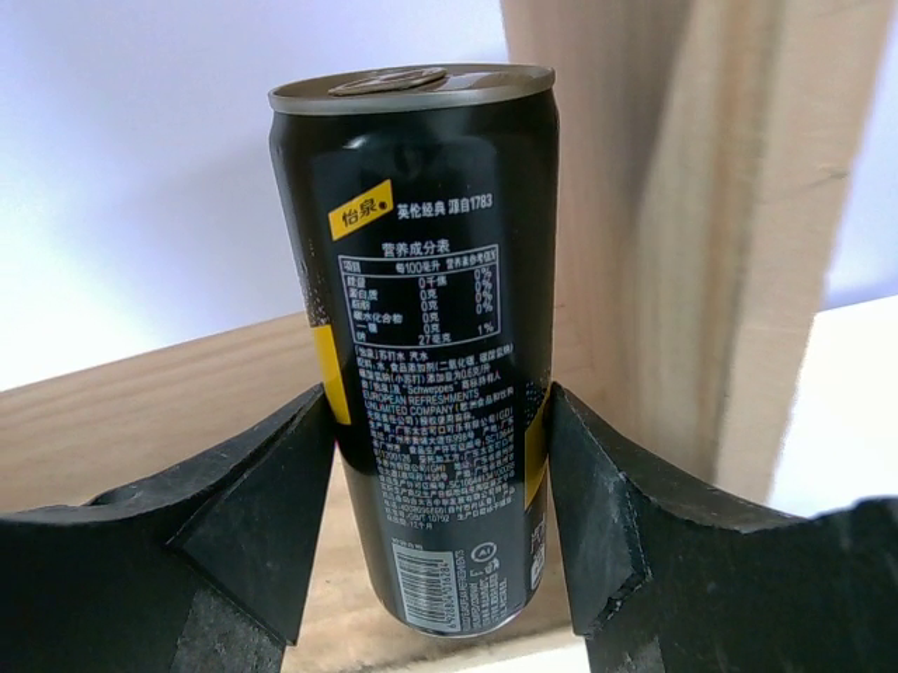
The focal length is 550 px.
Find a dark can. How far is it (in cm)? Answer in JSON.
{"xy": [416, 174], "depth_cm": 8.9}
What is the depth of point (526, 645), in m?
0.166
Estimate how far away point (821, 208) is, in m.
0.077
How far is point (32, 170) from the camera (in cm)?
36.8
